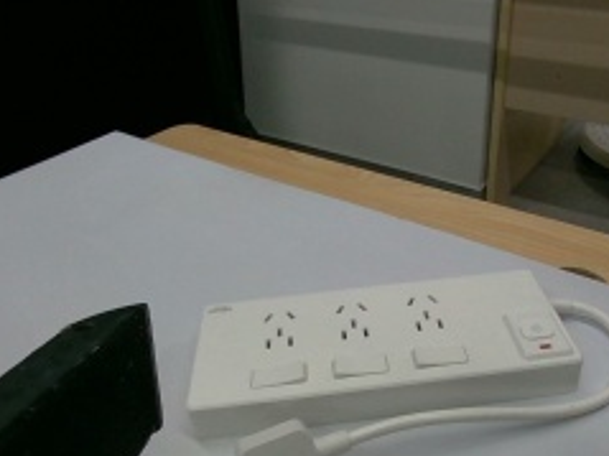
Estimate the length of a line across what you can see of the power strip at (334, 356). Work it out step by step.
Real span ≈ 20.7 cm
Edge pixels: (193, 373), (563, 330)
Span in the image = √((563 - 193)² + (373 - 330)²) = 372 px
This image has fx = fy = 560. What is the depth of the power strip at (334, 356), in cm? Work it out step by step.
Depth = focal length × real span / span in the image = 560 × 20.7 / 372 = 31.2 cm
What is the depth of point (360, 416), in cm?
30.0
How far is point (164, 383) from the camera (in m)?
0.33
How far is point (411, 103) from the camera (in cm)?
161.7
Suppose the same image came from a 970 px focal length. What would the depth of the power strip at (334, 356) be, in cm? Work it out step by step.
Depth = focal length × real span / span in the image = 970 × 20.7 / 372 = 54.0 cm
